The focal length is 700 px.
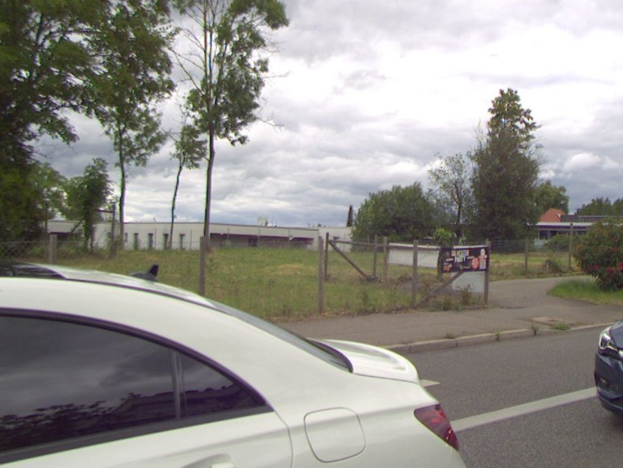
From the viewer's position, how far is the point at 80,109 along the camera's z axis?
28465 millimetres

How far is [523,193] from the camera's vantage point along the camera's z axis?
2337 inches

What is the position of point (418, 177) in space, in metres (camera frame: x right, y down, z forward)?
(9.00, -4.49, 57.57)

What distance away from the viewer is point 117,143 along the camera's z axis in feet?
130

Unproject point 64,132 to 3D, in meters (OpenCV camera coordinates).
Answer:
(-8.31, -3.29, 24.13)

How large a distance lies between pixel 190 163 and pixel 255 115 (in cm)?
861

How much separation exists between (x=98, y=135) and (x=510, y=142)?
112 feet

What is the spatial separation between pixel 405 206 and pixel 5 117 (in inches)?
1376

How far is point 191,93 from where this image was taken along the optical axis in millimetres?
42037

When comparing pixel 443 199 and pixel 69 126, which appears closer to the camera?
pixel 69 126

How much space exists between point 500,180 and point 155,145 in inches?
1340

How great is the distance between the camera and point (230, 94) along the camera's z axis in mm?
33143

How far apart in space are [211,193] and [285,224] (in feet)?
104

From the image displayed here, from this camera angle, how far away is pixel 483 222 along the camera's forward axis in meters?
58.9

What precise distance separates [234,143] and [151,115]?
24.4 ft

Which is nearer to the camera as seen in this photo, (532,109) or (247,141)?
(247,141)

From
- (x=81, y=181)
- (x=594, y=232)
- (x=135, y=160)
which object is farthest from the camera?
(x=135, y=160)

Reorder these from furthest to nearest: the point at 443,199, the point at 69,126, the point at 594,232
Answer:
the point at 443,199, the point at 69,126, the point at 594,232

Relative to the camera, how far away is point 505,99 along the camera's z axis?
64.5 m

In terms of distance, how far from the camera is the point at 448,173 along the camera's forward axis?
6178cm

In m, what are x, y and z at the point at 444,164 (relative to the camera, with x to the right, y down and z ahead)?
(11.65, -5.78, 60.08)

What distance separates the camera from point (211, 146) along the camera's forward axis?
109ft
